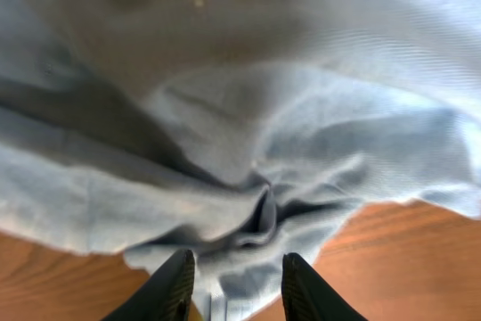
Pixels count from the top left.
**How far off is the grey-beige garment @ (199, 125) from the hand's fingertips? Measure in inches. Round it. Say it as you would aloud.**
two inches

